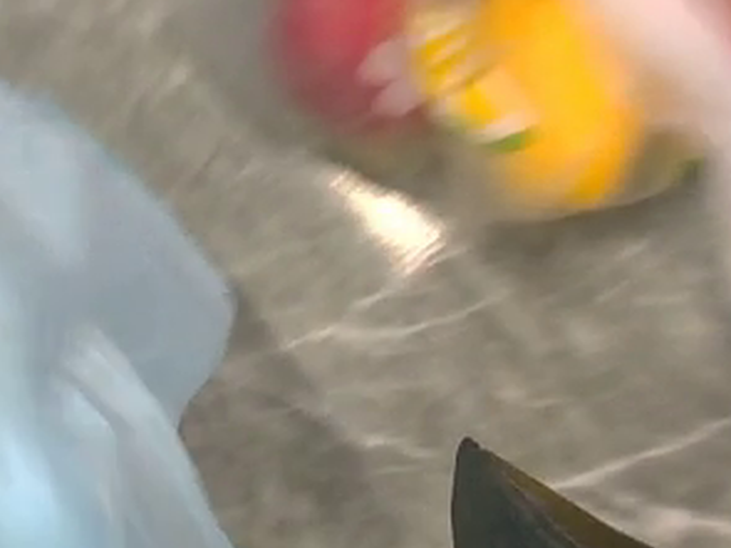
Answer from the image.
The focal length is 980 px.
The spot at (469,293) sits 404 mm from the camera.
Measured from the camera, the closer of the spot at (283,226) and the spot at (511,172) is the spot at (511,172).
Looking through the camera, the spot at (392,524) is about 397 mm away.
The distance from the camera to the spot at (281,526) comes out to 401 mm.
The range from the camera to the spot at (625,422) is 392 mm.
The distance from the camera to the spot at (117,43) comes out to 432 mm.
